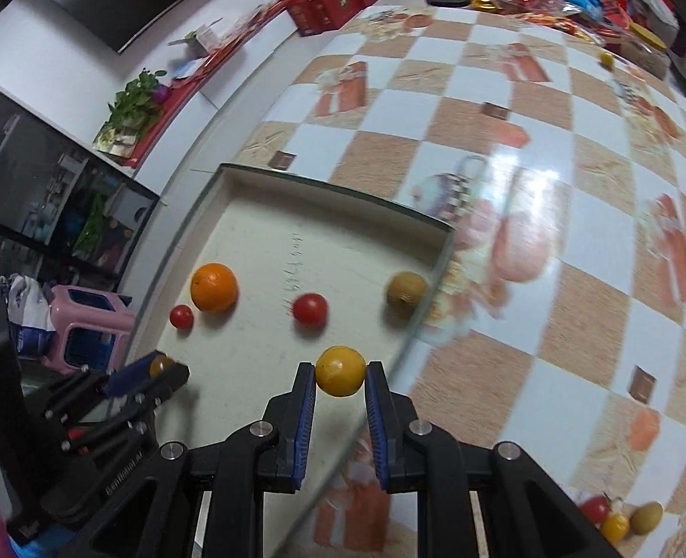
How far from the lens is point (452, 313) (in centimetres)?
17.3

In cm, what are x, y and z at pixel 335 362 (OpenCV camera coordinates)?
(-0.3, 3.3, 11.4)

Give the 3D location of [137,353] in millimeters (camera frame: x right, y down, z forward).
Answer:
(-194, 67, 224)

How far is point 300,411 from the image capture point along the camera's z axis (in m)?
0.078

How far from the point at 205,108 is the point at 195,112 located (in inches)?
2.53

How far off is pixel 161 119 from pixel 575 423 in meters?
1.644

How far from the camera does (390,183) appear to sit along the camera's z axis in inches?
8.56

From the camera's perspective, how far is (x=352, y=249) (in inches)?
8.02

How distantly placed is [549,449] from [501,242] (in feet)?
0.447

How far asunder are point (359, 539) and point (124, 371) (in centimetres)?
20.1

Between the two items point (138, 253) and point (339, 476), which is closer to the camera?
point (339, 476)

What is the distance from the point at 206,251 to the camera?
0.831 ft

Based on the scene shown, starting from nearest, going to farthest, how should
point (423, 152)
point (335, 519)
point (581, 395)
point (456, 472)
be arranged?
1. point (456, 472)
2. point (581, 395)
3. point (335, 519)
4. point (423, 152)

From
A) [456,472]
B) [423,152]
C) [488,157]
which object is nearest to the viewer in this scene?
[456,472]

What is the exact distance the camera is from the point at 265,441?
0.212 ft

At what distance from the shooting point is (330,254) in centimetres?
20.8

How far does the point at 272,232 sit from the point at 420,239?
0.382ft

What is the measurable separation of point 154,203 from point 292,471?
1.545 m

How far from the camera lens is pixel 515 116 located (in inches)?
7.83

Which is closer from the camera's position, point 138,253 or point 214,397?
point 214,397

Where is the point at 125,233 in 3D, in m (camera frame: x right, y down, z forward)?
(-1.060, -0.239, 1.158)

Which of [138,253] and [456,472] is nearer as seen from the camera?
[456,472]

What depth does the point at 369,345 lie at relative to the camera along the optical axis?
18.0cm
